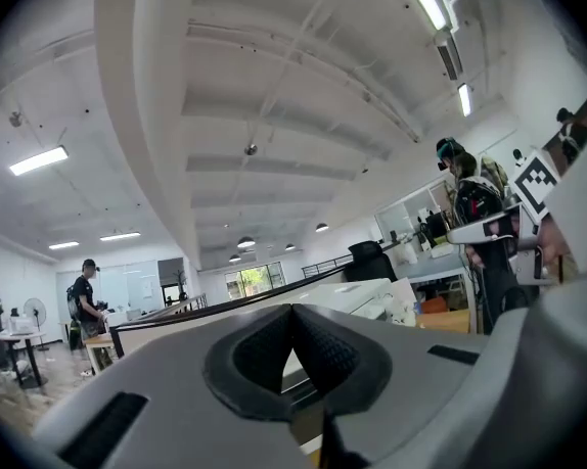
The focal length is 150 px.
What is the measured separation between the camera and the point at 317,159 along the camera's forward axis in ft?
13.129

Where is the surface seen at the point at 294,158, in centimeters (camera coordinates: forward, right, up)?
(371.9, 1.7, 195.4)

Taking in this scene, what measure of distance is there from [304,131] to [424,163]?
374.8 centimetres

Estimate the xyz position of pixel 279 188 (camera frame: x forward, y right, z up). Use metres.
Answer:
(4.694, -0.433, 1.446)

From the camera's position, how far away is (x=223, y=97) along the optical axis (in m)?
1.672

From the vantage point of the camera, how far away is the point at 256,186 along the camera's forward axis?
422.0 cm

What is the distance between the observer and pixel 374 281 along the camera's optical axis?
0.326 meters

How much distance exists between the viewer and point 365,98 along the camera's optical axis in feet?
6.531

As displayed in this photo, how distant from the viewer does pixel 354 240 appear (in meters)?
5.472

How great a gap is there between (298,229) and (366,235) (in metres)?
2.734

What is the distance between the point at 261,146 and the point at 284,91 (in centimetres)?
128.6

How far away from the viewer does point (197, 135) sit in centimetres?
217.1

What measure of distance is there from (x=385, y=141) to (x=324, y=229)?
3.574m

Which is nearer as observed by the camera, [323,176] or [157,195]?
[157,195]

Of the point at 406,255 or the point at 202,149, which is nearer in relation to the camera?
the point at 406,255

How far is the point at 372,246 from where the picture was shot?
126.1 cm

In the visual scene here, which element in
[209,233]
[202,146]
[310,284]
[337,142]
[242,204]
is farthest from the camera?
[209,233]

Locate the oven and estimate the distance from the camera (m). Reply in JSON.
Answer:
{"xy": [365, 297], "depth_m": 0.260}
